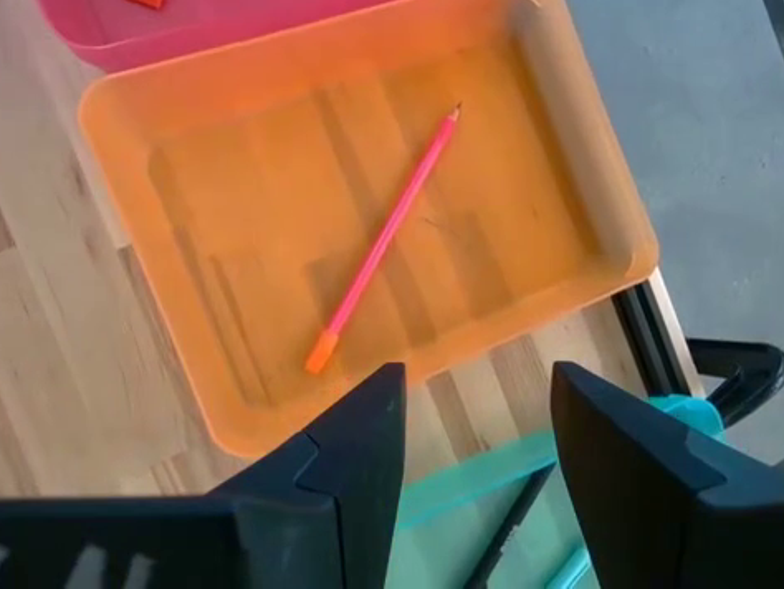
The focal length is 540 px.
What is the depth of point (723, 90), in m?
1.47
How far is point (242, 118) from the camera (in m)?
0.32
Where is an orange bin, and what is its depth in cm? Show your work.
Position in the image: (227, 191)
Opposite edges: (150, 279), (598, 94)
Apparent size = √((598 − 150)² + (279 − 94)²) = 485 px
Real size ≈ 28.1 cm
Depth = focal length × real size ÷ apparent size = 540 × 28.1 ÷ 485 = 31.3 cm
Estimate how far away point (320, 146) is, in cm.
32.9
